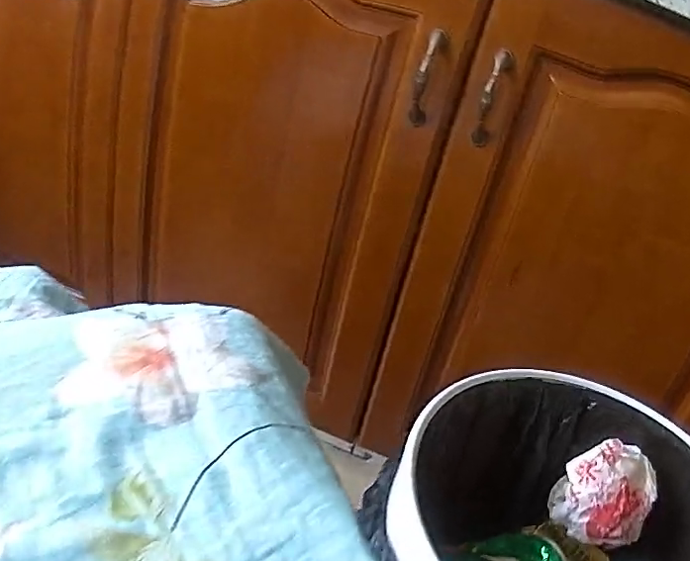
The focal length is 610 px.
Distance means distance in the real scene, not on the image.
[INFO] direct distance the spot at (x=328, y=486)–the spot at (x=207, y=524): 6.6 centimetres
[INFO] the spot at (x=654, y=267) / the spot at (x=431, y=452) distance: 51.3 centimetres
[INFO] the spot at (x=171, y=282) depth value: 100.3 centimetres
